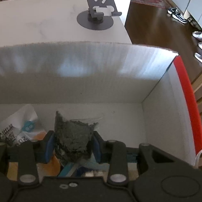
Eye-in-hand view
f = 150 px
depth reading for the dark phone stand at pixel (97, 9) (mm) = 256
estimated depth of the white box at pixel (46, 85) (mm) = 169
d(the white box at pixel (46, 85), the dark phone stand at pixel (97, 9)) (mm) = 189
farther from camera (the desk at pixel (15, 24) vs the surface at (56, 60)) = desk at pixel (15, 24)
